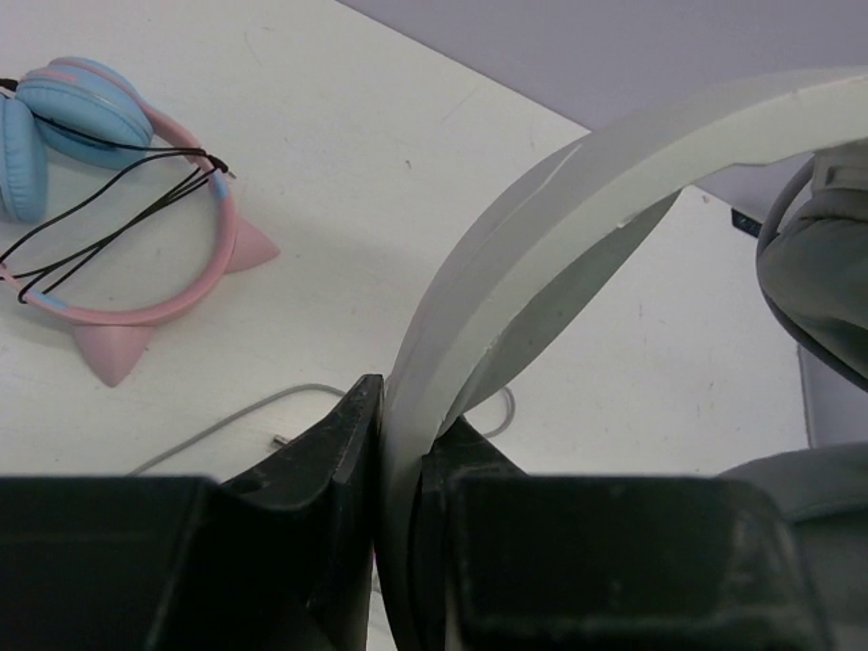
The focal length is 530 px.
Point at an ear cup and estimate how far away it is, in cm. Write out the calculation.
Location: (22, 148)
Endpoints: (23, 105), (23, 221)
Size in the image = 221 − 105 = 116 px
True size ≈ 7.9 cm
Depth = focal length × true size / size in the image = 530 × 7.9 / 116 = 36.1 cm
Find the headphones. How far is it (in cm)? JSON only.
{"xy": [73, 105], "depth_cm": 36.9}
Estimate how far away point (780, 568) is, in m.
0.030
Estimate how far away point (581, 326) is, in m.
0.583
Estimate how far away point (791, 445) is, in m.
0.662
